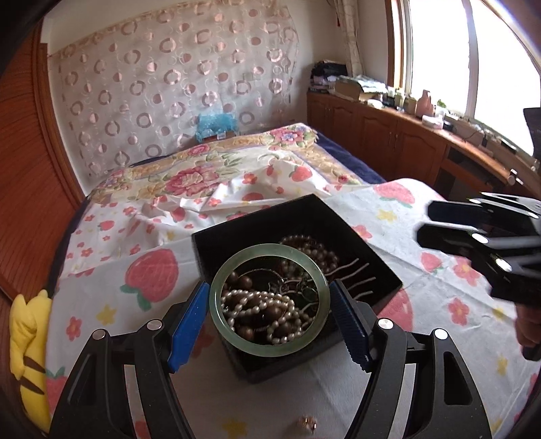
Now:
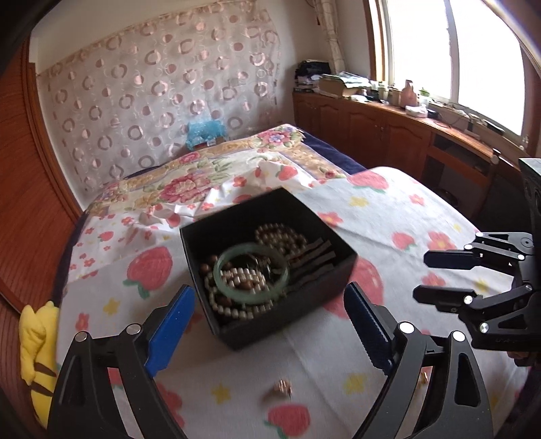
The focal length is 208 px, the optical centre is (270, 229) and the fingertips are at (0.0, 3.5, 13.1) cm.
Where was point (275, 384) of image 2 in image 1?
[297, 420]
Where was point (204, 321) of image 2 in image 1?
[217, 343]
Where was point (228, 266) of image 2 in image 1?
[246, 284]
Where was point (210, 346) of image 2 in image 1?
[223, 377]
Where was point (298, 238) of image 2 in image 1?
[327, 255]
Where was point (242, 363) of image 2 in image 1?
[260, 396]
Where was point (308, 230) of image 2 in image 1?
[340, 246]
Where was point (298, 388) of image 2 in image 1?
[322, 424]
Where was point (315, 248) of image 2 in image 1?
[349, 268]
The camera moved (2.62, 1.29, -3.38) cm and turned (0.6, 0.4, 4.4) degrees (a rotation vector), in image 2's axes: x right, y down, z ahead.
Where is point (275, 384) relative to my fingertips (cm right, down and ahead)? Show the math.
Same point in image 1: (297, 420)
Lens distortion: too large to triangulate
Estimated depth ~ 13.8 cm
Right of the camera ~ 0.4 cm
Down from the camera ~ 12.9 cm
From the fingertips = (right, down, depth) - fingertips = (0.4, 12.9, 13.8) - (0.0, 3.5, 13.1) = (0.4, 9.4, 0.7) cm
Between the fingers? no
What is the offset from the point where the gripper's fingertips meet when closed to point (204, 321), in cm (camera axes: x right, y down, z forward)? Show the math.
Same point in image 1: (217, 343)
Lens distortion: too large to triangulate
Estimated depth ~ 18.7 cm
Right of the camera ~ -6.6 cm
Down from the camera ~ 9.2 cm
From the fingertips = (right, down, depth) - fingertips = (-6.6, 9.2, 18.7) - (0.0, 3.5, 13.1) = (-6.6, 5.7, 5.6) cm
Between the fingers? no
